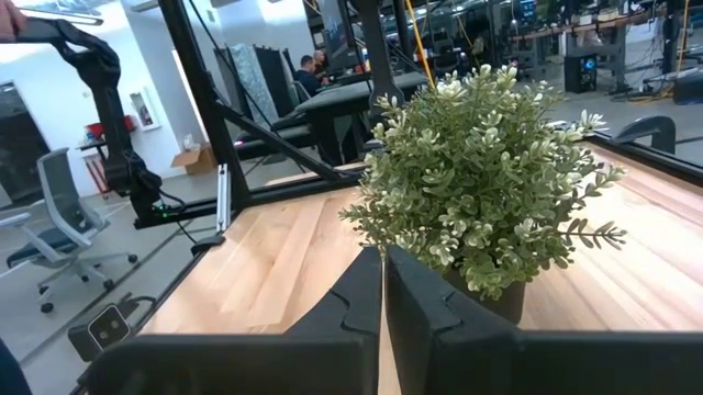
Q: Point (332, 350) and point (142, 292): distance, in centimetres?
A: roughly 283.2 cm
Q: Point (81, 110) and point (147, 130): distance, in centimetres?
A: roughly 88.6 cm
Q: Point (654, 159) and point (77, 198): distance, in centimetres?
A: roughly 323.4 cm
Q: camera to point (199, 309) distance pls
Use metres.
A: roughly 0.460 m
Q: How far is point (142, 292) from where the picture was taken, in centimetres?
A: roughly 241.3 cm
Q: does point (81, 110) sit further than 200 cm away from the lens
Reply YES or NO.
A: YES
